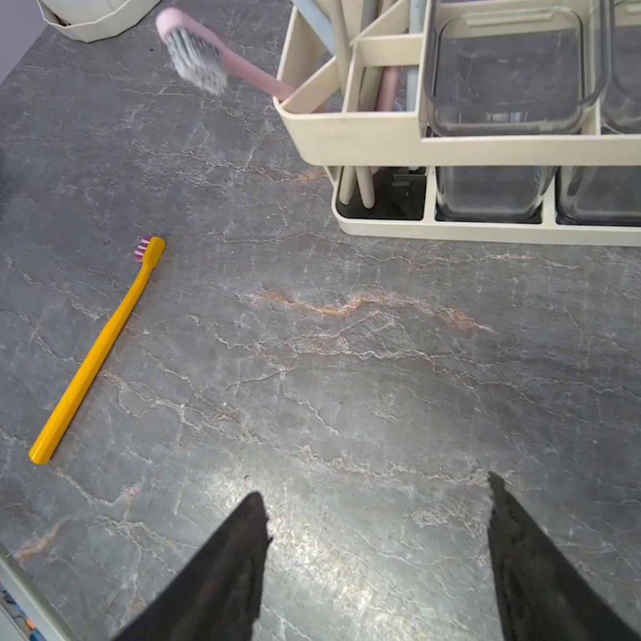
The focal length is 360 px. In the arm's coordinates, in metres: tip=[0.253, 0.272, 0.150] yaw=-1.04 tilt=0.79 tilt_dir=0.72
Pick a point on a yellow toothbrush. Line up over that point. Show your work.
Yellow toothbrush: pixel (149, 250)
Where the gripper would land: (417, 470)
Offset right in the picture ≈ -0.215 m
Offset up in the picture ≈ 0.153 m
Picture right, in the arm's axes = (cos(yaw), sin(yaw)) = (cos(-1.04), sin(-1.04)) = (0.506, -0.862)
Picture up, in the arm's axes = (-sin(yaw), cos(yaw)) = (0.862, 0.506)
Move = offset right × picture right + offset up × picture up = -0.215 × (0.506, -0.862) + 0.153 × (0.862, 0.506) = (0.023, 0.263) m
New position = tip + move = (0.253, 0.272) + (0.023, 0.263) = (0.276, 0.535) m
Length of the move = √(0.023² + 0.263²) = 0.264 m
Lined up before the move (within 0.02 m)? 0.264 ≥ 0.02, so no
